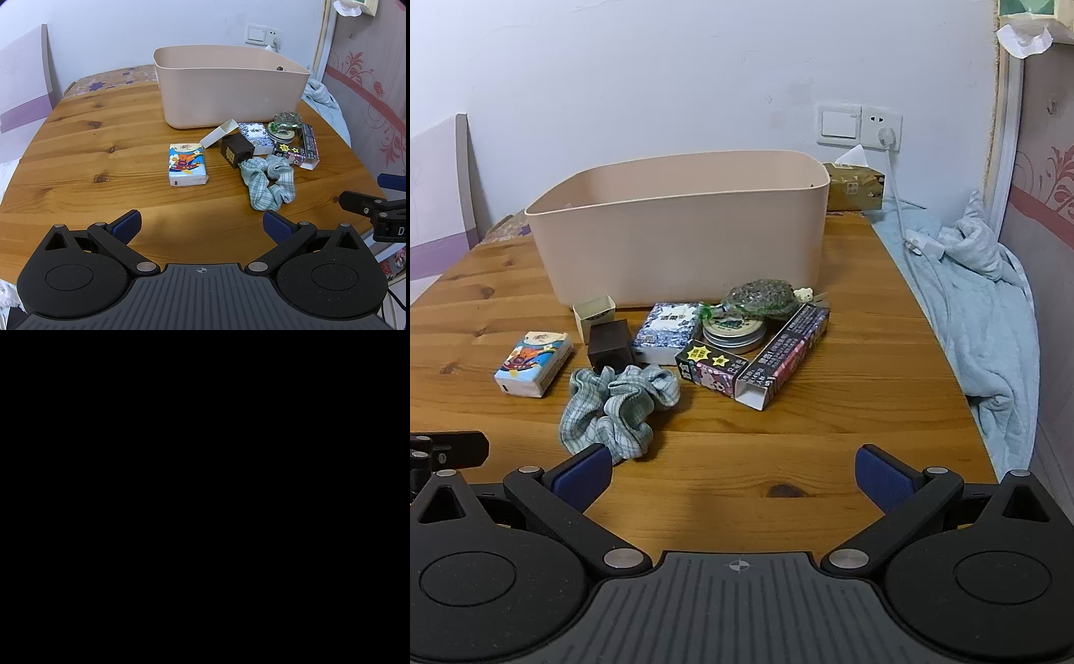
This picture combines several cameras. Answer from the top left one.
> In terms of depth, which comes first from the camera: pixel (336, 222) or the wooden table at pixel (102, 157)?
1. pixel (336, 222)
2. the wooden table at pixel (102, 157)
1. pixel (336, 222)
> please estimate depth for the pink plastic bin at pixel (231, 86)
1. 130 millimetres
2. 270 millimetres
2. 270 millimetres
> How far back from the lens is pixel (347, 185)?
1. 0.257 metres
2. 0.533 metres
1. 0.257 metres
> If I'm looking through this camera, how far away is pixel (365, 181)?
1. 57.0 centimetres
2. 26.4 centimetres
2. 26.4 centimetres
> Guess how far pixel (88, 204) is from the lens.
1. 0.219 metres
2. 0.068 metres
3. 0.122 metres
1. 0.219 metres
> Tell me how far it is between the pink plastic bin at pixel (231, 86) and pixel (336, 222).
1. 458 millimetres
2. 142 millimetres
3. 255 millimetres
3. 255 millimetres
